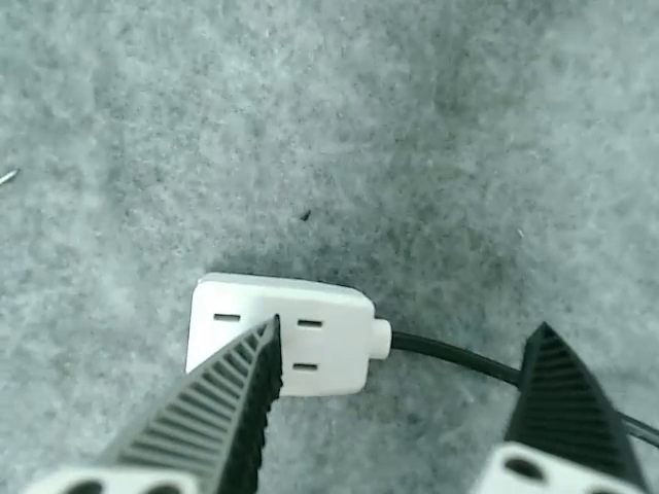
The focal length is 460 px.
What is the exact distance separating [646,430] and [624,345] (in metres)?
0.03

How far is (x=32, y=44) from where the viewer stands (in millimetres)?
114

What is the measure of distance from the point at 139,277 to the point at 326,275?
0.169 ft

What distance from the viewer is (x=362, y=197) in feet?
0.42

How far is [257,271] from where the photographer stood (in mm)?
130

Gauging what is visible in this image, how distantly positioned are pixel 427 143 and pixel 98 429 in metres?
0.12

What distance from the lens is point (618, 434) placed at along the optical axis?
7.8 cm

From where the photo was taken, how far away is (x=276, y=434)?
0.14 meters

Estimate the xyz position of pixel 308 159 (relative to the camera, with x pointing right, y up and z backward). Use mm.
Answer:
(-6, 22, -125)

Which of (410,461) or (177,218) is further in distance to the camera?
(410,461)

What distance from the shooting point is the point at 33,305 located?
128 mm

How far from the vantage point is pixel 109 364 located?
0.436ft

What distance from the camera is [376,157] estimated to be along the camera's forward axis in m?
0.13

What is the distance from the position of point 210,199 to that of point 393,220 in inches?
1.98

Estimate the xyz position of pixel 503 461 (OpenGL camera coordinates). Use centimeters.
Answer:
(2.6, -3.3, -7.0)

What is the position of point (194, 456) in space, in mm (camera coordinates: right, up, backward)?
(-22, -36, -77)

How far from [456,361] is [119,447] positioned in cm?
9.4

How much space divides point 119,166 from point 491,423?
132 millimetres

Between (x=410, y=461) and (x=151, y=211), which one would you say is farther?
(x=410, y=461)

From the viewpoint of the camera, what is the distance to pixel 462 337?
0.456 feet
